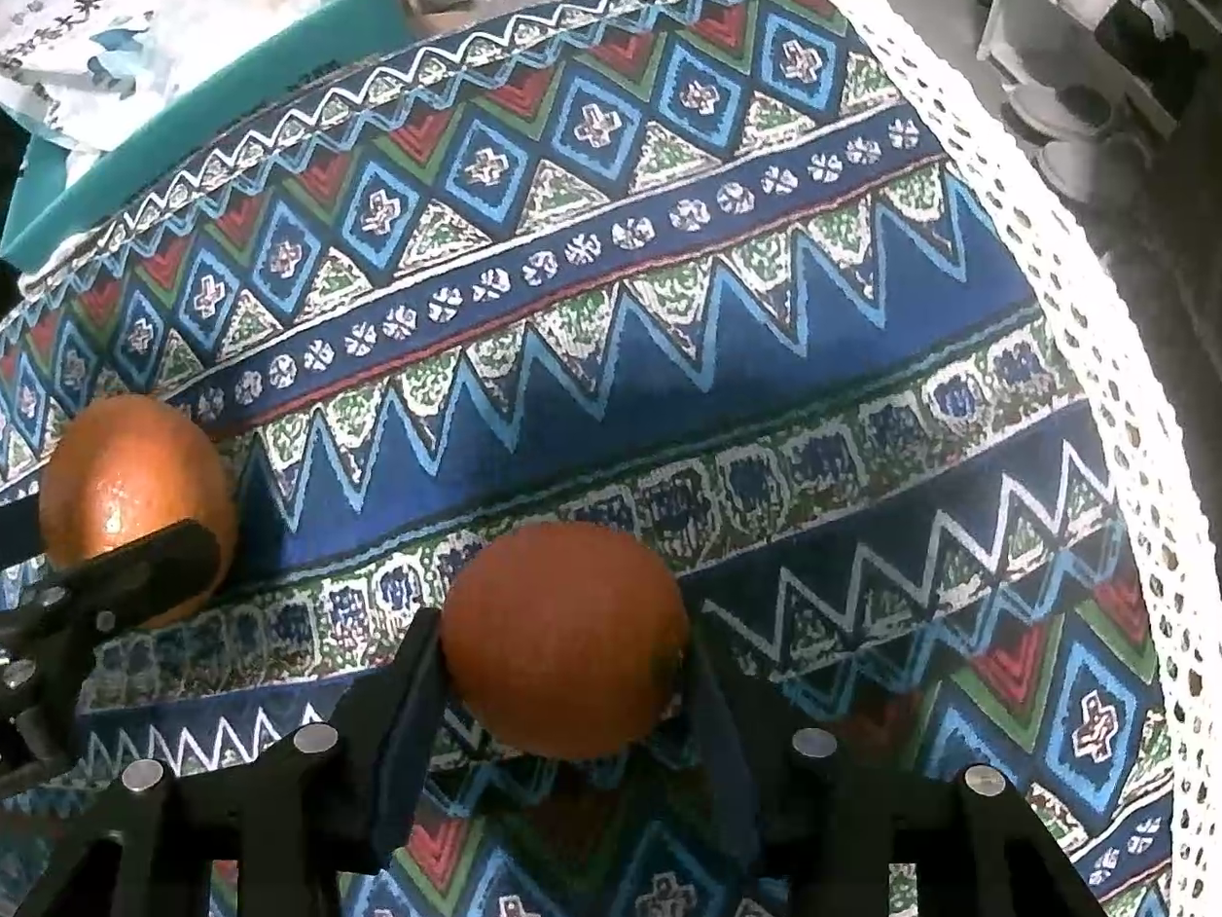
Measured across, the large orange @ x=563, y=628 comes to 0.045 m.
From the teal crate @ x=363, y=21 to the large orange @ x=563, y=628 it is 0.375 m.
